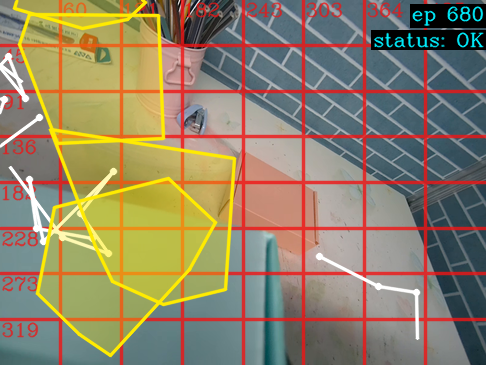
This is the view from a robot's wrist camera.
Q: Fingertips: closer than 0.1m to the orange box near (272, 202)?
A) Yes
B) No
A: B
